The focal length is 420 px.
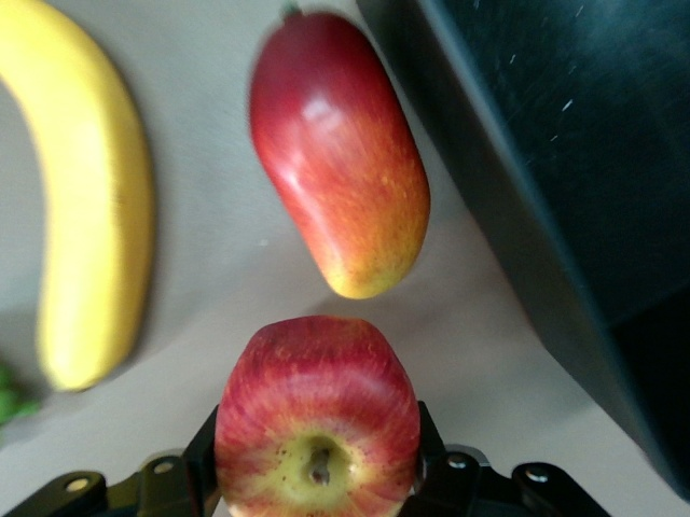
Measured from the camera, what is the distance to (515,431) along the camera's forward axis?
0.24 m

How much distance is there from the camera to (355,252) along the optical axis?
0.556 ft

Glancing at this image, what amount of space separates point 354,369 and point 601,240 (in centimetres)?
16.3

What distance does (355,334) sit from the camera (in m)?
0.15

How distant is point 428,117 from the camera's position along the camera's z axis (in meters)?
0.18

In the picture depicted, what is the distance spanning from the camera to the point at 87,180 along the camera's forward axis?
175 mm

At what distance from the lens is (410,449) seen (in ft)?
0.42

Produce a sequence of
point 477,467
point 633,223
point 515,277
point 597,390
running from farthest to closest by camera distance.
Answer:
point 633,223 → point 515,277 → point 597,390 → point 477,467

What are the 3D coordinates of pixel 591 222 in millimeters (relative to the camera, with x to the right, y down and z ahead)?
(127, -21, 216)

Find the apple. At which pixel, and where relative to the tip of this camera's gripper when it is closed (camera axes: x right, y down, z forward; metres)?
[317, 417], offset (0.001, -0.016, -0.039)

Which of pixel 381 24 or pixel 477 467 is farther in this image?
pixel 381 24

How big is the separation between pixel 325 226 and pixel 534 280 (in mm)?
85

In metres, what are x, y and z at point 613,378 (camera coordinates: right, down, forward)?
(0.083, 0.036, 0.129)

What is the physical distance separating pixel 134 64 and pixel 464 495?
0.22 metres

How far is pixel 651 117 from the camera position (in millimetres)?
207

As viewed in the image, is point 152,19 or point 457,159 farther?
point 152,19

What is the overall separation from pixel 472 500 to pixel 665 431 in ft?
0.38

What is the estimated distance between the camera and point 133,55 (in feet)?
0.65
